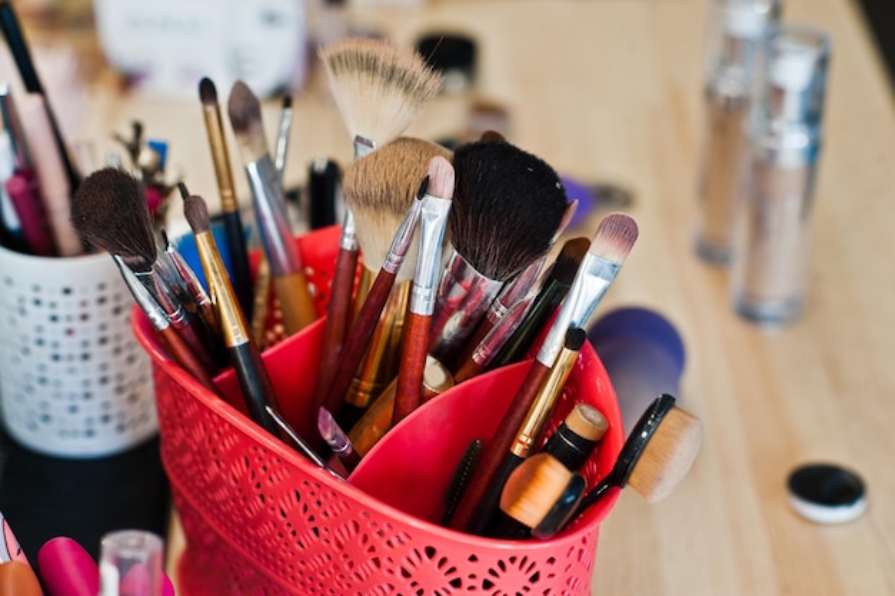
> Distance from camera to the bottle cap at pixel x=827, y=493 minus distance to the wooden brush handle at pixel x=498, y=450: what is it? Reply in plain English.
by 16.3 centimetres
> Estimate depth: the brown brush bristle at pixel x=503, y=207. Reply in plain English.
Looks like 58.6 centimetres.
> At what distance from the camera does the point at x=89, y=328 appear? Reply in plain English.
Around 72.9 centimetres.
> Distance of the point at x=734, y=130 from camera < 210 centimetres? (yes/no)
Yes.
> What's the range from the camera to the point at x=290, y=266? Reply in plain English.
The point at x=290, y=266 sits about 69.1 centimetres away.
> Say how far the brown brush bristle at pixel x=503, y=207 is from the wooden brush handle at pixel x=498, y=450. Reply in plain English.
About 8.4 centimetres, straight-line.
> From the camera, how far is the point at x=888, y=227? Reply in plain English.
I'd estimate 96.2 centimetres.
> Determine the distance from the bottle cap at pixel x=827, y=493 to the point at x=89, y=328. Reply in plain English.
Just about 32.8 centimetres.
